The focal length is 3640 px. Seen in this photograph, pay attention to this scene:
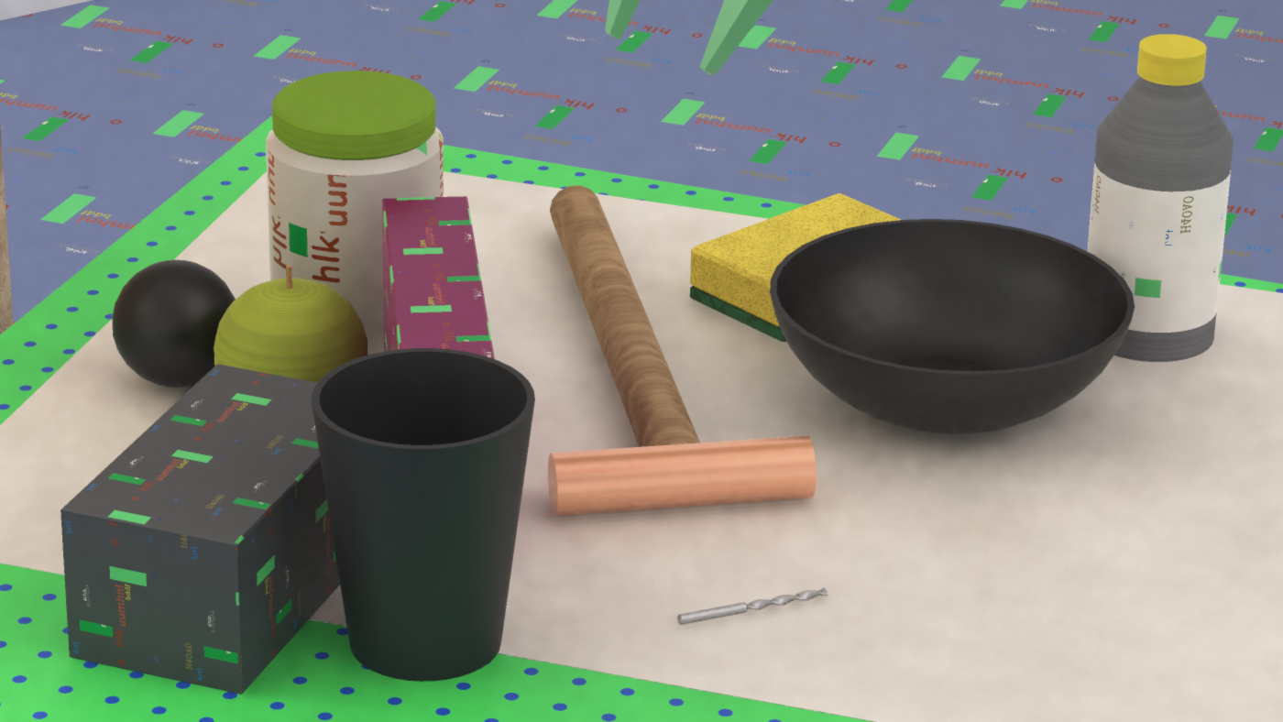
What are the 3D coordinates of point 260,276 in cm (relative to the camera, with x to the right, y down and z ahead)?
(-18.2, -4.0, 173.7)

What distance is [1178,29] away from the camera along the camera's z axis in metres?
4.57

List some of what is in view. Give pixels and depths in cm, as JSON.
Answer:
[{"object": "bowl", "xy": [950, 321], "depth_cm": 167.9}, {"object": "box", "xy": [203, 536], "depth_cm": 137.2}]

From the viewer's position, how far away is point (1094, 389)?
5.397 feet

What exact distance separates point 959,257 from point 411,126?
265 mm

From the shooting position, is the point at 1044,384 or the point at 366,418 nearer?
the point at 366,418

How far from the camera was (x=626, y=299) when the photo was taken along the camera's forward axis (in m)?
1.66

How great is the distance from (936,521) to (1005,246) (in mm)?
195

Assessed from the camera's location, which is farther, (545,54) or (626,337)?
(545,54)

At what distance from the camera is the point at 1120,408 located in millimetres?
1629

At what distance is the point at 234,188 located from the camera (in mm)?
1831

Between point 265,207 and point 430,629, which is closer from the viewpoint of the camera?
point 430,629

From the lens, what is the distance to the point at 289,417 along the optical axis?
146.1 cm

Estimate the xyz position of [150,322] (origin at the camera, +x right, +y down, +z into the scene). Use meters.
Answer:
(-0.215, -0.017, 1.597)

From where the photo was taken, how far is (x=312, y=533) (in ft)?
4.71

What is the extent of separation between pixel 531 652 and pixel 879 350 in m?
0.30

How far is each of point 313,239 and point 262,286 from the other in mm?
50

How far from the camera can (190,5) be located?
15.022 feet
